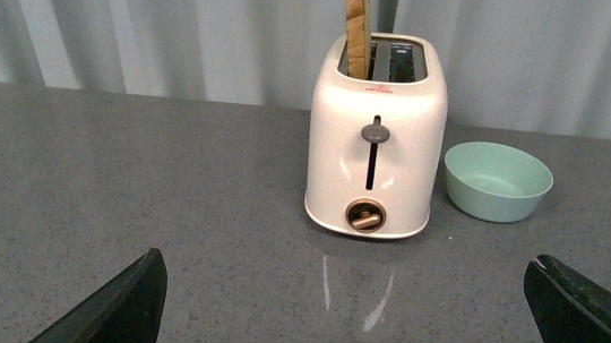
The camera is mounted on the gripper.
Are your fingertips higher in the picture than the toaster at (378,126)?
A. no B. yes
A.
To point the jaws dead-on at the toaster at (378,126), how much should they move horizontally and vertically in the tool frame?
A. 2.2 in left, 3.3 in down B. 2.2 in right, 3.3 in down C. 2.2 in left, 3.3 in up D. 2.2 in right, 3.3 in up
B.
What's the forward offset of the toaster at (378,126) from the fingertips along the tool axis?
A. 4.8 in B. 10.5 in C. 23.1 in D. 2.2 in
B.
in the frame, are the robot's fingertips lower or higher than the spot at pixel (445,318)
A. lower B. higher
B.
